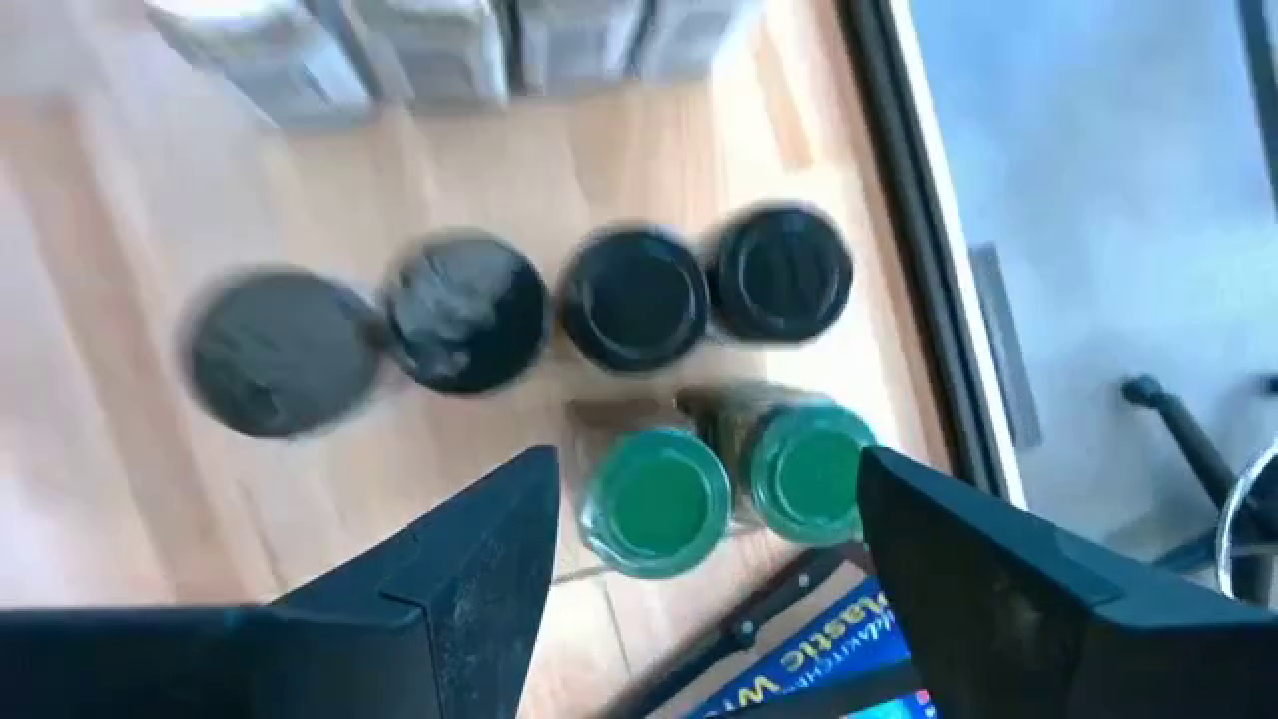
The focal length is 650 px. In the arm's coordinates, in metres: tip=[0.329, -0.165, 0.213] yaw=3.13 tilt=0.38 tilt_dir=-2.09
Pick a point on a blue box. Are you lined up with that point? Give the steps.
Blue box: pixel (819, 670)
Spot straight below the gripper: (589, 389)
Gap right in the picture ≈ 0.116 m
Gap up in the picture ≈ -0.144 m
Picture right, in the arm's axes = (cos(yaw), sin(yaw)) = (cos(3.13), sin(3.13)) = (-1.000, 0.012)
Picture up, in the arm's axes = (-sin(yaw), cos(yaw)) = (-0.012, -1.000)
Move = gap right × picture right + gap up × picture up = 0.116 × (-1.000, 0.012) + (-0.144) × (-0.012, -1.000) = (-0.114, 0.145) m
Goal = tip + move = (0.329, -0.165) + (-0.114, 0.145) = (0.215, -0.020) m
Distance to move = √((-0.114)² + 0.145²) = 0.184 m
Lined up (within 0.02 m)? 0.184 ≥ 0.02, so no
